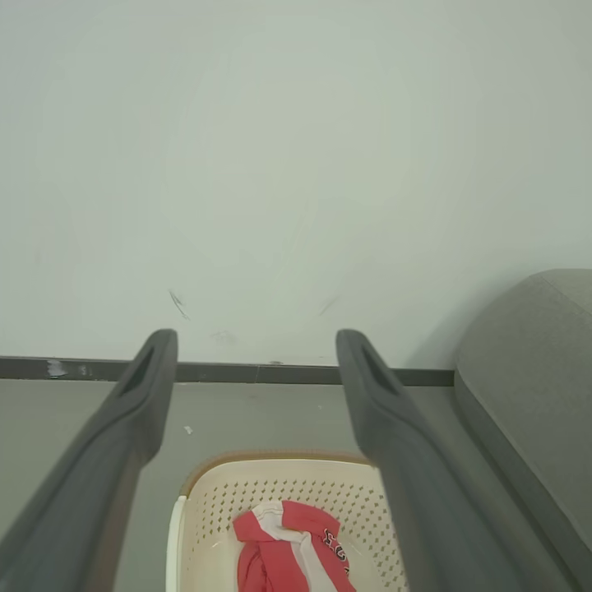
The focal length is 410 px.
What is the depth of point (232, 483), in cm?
48.3
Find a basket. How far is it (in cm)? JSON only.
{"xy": [326, 479], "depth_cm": 50.7}
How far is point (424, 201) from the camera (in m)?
0.618
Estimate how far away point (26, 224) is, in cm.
55.5
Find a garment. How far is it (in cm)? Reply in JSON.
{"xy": [293, 556], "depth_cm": 49.4}
